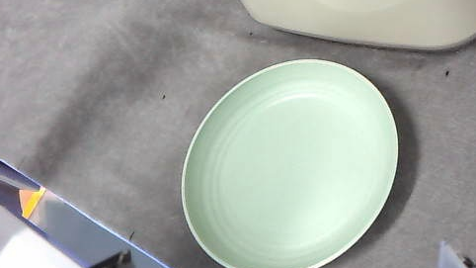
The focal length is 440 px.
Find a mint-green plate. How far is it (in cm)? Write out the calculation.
Location: (289, 167)
Endpoints: (206, 252), (373, 85)
Apparent span = √((373 - 206)² + (252 - 85)²) = 236 px
Real span ≈ 19.7 cm
Depth = focal length · real span / apparent span = 440 · 19.7 / 236 = 36.7 cm
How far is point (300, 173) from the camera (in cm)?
38.6
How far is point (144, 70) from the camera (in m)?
0.524
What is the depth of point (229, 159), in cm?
42.1
